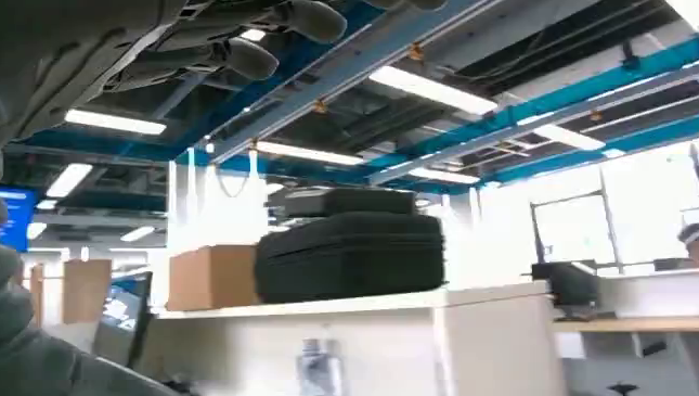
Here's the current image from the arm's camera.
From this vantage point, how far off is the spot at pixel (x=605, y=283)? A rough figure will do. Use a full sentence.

The distance between the lens and the spot at pixel (x=605, y=283) is 259 centimetres.

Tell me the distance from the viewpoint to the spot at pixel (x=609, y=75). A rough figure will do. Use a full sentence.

The spot at pixel (x=609, y=75) is at a depth of 364 centimetres.

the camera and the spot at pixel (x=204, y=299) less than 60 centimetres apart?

nope

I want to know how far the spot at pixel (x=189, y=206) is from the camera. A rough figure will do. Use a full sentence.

From the viewpoint of this photo, the spot at pixel (x=189, y=206) is 404 centimetres away.

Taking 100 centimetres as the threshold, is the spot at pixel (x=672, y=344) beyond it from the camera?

yep

